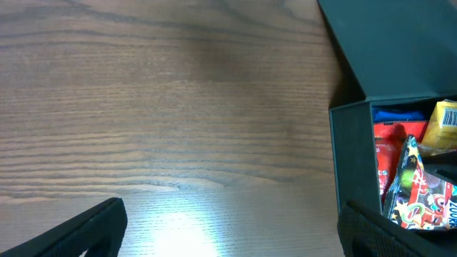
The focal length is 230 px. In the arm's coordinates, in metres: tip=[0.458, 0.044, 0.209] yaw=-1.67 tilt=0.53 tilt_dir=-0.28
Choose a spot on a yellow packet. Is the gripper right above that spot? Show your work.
Yellow packet: pixel (440, 136)
Where the gripper would land: (211, 164)
Offset right in the image ≈ 0.268 m
Offset up in the image ≈ 0.040 m
Image right, in the arm's axes = (cos(yaw), sin(yaw)) = (cos(-1.67), sin(-1.67)) = (-0.099, -0.995)
Image up, in the arm's axes = (-sin(yaw), cos(yaw)) = (0.995, -0.099)
Move = offset right × image right + offset up × image up = 0.268 × (-0.099, -0.995) + 0.040 × (0.995, -0.099) = (0.013, -0.271) m
Goal = tip + move = (0.458, 0.044) + (0.013, -0.271) = (0.471, -0.227) m
Distance to move = √(0.013² + (-0.271)²) = 0.271 m
Lined up (within 0.02 m)? 0.271 ≥ 0.02, so no
